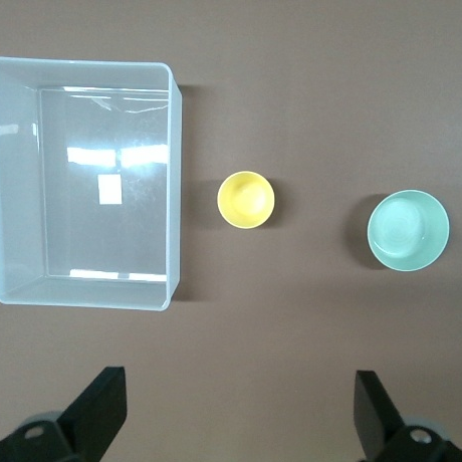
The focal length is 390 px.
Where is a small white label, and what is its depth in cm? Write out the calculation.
Position in the image: (108, 183)
Edges: (109, 173), (110, 204)
Size in pixels = √((110 − 109)² + (204 − 173)²) = 31 px
Physical size ≈ 4.7 cm
Depth = focal length × physical size / size in pixels = 390 × 4.7 / 31 = 59.1 cm
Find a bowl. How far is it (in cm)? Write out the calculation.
Position in the image: (408, 226)
Edges: (368, 230), (449, 230)
Size in pixels = 449 − 368 = 81 px
Physical size ≈ 11.7 cm
Depth = focal length × physical size / size in pixels = 390 × 11.7 / 81 = 56.3 cm
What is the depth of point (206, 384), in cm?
65.1
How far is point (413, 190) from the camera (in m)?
0.559
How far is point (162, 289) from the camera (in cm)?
59.9
